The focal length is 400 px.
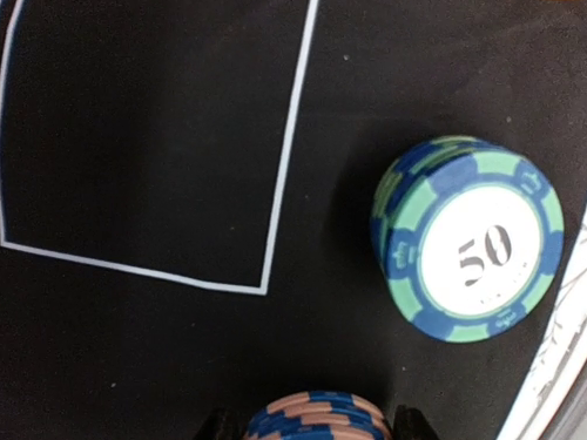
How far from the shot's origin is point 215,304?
3.60 inches

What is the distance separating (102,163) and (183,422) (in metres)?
0.073

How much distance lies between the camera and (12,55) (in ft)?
0.242

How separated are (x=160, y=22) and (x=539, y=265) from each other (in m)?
0.094

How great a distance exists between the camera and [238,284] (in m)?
0.090

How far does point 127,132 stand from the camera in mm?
81

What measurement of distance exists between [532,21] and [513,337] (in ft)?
0.276

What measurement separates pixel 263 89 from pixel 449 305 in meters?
0.057

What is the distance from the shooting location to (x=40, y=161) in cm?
8.1

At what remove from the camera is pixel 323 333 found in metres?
0.094

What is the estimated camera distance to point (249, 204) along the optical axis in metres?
0.086

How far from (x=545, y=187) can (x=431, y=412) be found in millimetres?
73

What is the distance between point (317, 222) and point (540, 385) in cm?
9.5

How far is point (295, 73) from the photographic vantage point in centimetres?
7.9

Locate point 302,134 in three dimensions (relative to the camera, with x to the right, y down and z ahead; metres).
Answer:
(0.002, -0.018, 0.083)

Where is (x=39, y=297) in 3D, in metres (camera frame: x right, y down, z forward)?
(-0.067, 0.020, 0.089)

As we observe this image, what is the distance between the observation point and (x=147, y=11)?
7.4 centimetres

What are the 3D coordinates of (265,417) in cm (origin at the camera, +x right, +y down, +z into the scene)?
(-0.7, 4.4, 8.2)

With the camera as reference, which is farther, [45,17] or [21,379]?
[21,379]
